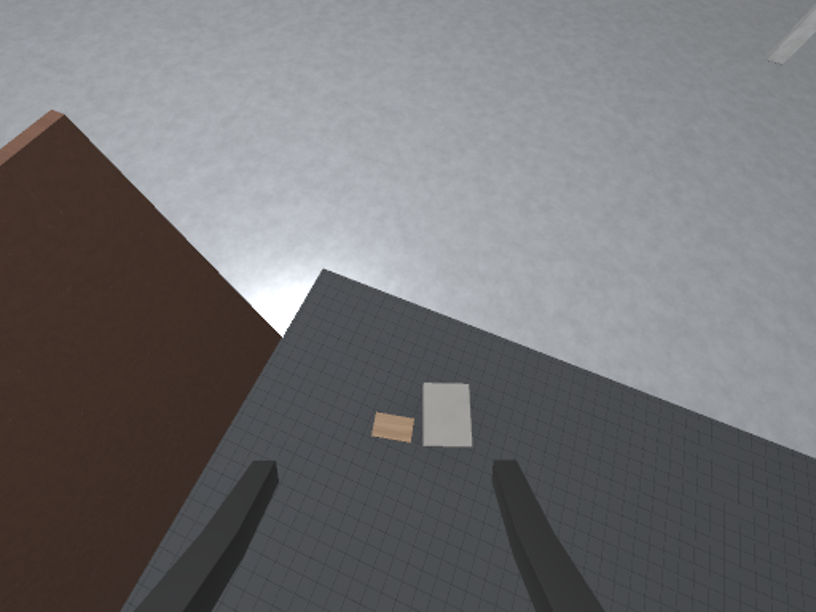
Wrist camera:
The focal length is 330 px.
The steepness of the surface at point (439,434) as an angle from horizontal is 0°.
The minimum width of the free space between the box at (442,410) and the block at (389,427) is 12 mm.
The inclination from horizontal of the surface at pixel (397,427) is 0°.
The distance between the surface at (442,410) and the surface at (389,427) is 64 mm.
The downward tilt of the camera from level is 66°.
